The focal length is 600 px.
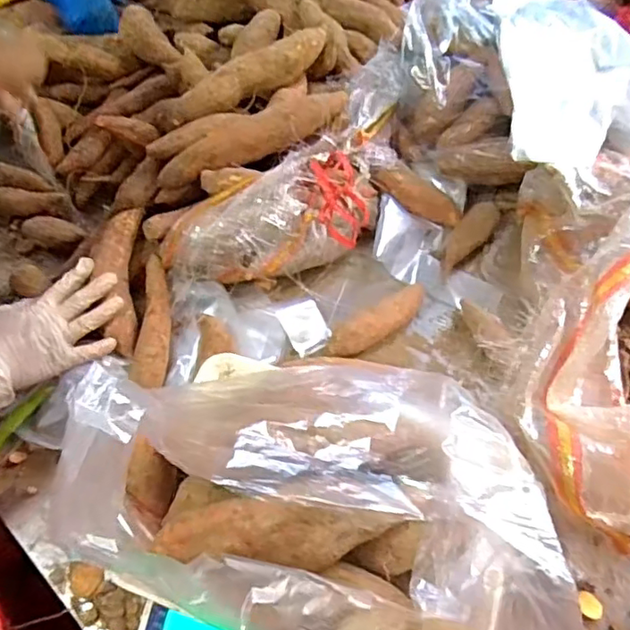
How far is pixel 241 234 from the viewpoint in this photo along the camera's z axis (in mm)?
656

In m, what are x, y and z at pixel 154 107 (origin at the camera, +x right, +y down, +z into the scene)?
(-0.221, -0.284, 0.822)

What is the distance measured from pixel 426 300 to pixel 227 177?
10.86 inches

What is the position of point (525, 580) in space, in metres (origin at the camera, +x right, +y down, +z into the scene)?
(0.129, 0.163, 0.373)

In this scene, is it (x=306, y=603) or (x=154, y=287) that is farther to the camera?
(x=154, y=287)

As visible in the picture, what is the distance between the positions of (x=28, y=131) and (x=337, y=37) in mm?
460

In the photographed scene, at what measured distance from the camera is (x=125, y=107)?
842 mm

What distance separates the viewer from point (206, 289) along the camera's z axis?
2.297ft

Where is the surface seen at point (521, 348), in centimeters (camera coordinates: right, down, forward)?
(20.2, 3.3, 59.5)

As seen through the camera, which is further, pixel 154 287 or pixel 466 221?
pixel 466 221

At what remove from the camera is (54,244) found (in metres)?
0.762

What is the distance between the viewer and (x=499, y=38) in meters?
0.738

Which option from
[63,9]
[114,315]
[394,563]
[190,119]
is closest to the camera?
[394,563]

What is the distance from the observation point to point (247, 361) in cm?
57.7

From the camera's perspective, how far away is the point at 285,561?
383mm

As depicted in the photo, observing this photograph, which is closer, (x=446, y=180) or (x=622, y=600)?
(x=622, y=600)

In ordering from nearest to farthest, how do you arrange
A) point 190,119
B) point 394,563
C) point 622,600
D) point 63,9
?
1. point 394,563
2. point 622,600
3. point 190,119
4. point 63,9

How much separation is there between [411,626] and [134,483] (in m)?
0.251

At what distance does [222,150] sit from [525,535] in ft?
1.733

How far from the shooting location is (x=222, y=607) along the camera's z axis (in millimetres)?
321

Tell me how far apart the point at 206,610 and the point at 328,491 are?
9.6 centimetres

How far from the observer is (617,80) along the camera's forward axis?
0.663 meters

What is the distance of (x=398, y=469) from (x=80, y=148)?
659 millimetres
